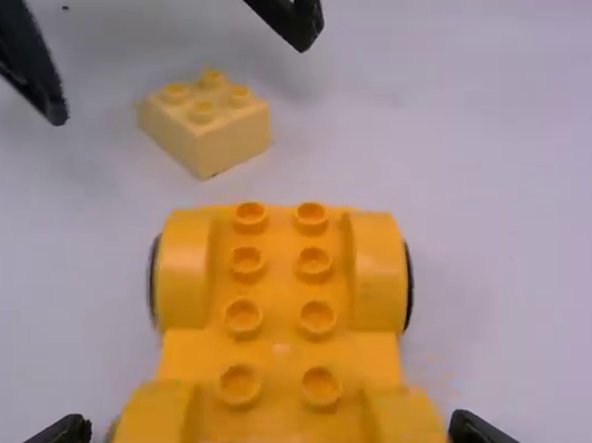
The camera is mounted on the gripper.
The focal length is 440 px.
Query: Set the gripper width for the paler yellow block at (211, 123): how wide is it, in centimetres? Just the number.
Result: 4.3
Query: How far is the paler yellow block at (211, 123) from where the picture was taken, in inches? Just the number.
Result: 6.0
